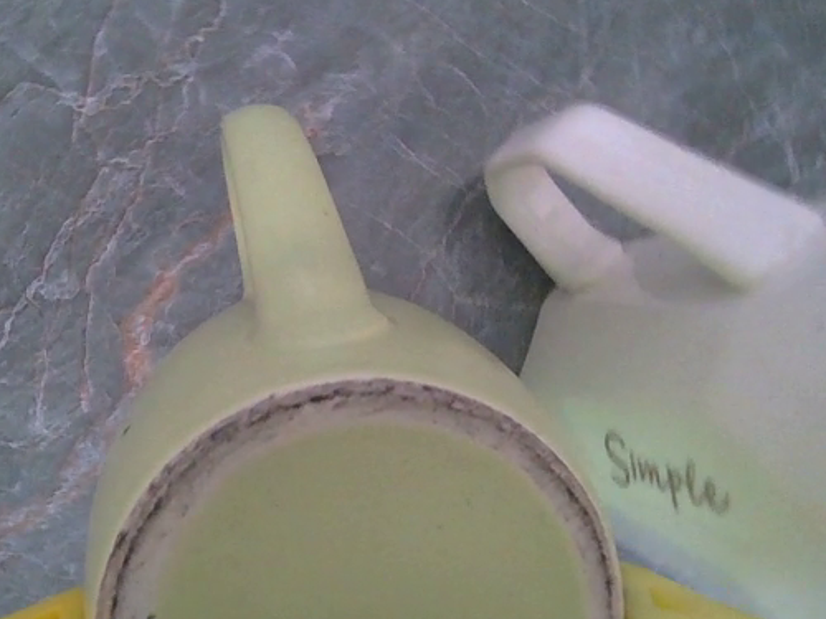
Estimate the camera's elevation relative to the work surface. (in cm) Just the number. 17.2
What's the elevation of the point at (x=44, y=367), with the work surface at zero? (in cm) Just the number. 0.0
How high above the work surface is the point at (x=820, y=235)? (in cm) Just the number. 8.3
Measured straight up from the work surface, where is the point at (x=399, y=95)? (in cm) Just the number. 0.0
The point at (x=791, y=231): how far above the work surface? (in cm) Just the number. 8.0
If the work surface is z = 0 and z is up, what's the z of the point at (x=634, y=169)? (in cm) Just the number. 6.3
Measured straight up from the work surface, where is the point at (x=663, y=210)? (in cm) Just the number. 6.7
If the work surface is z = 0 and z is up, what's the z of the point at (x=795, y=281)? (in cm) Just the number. 8.5
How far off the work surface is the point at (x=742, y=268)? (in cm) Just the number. 7.8
